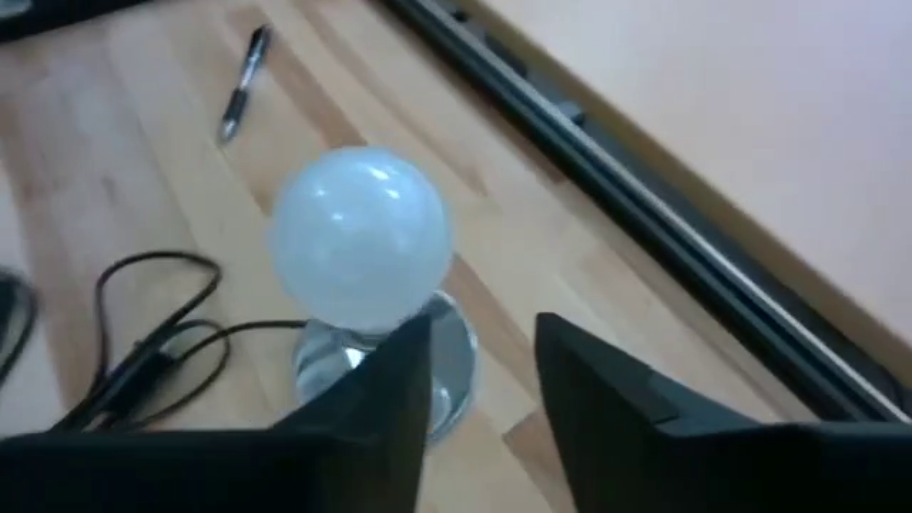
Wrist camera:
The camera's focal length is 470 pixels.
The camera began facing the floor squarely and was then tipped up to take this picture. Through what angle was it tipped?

~31°.

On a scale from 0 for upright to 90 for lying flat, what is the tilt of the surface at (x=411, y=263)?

~33°.

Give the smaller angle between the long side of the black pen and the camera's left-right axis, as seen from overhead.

~89°.

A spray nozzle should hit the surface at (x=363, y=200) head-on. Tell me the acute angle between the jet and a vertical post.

~18°.

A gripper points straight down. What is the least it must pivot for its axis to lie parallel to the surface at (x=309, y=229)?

~58°.

